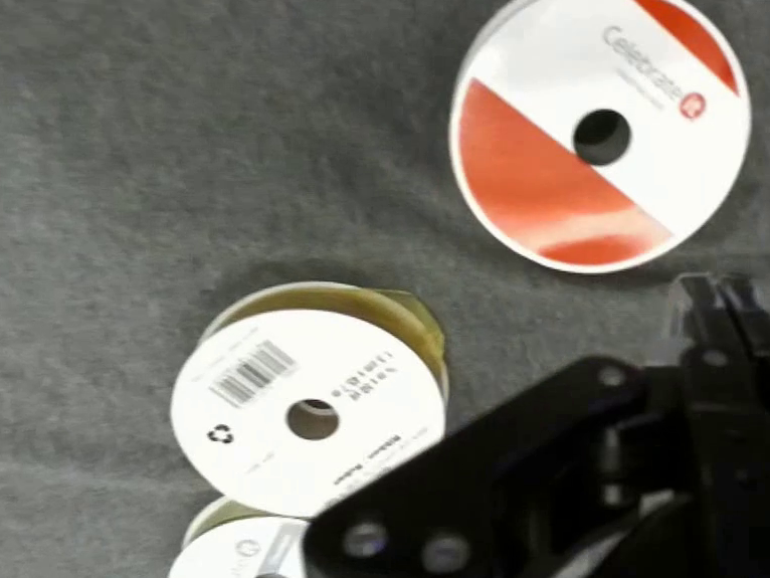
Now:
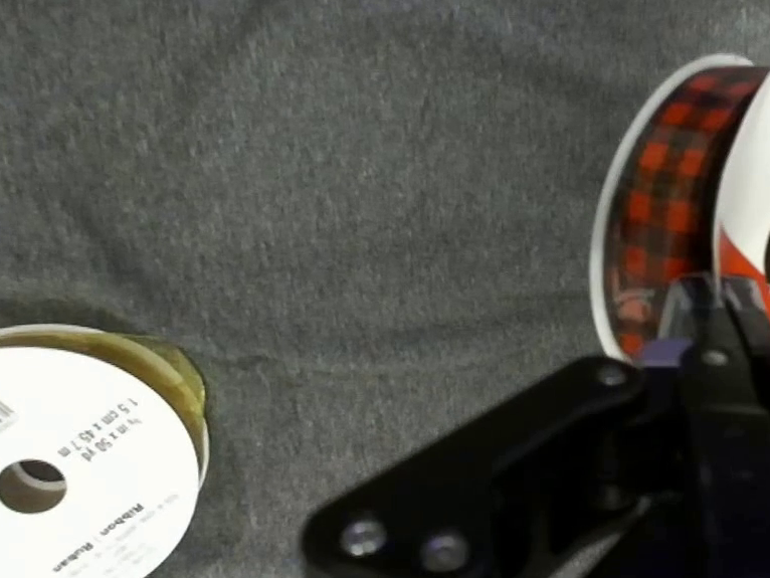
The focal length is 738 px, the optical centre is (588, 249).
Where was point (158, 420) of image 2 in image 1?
[409, 369]
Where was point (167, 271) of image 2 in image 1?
[415, 231]
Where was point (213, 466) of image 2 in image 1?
[453, 399]
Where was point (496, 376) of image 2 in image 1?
hidden
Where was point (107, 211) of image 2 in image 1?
[363, 176]
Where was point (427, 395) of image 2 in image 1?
[643, 347]
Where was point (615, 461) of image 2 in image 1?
on the gripper
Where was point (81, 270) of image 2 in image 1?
[343, 230]
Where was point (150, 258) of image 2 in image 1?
[400, 219]
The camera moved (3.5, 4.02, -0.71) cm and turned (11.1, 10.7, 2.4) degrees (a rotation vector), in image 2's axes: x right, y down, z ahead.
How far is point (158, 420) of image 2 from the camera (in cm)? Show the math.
Match in image 1: (409, 369)
Lens distortion: small
With the camera's turn undone = (409, 369) rotated by (-11.1, -10.7, -2.4) degrees = (248, 549)
Shift in y = 549 − 420 = 129 px
Pixels from centre = 549 − 249 = 300 px
Depth = (focal length × move down − pixels from centre × move ahead) ÷ shift = (738 × 4.02 − 300 × (-0.71)) ÷ 129 = (2966.76 − (-213)) ÷ 129 = 3179.76 ÷ 129 = 24.6 cm
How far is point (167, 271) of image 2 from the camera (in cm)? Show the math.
Match in image 1: (415, 231)
Lens distortion: small
With the camera's turn undone = (415, 231) rotated by (-11.1, -10.7, -2.4) degrees = (259, 390)
Shift in y = 390 − 271 = 119 px
Pixels from centre = 390 − 249 = 141 px
Depth = (focal length × move down − pixels from centre × move ahead) ÷ shift = (738 × 4.02 − 141 × (-0.71)) ÷ 119 = (2966.76 − (-100.11)) ÷ 119 = 3066.87 ÷ 119 = 25.8 cm
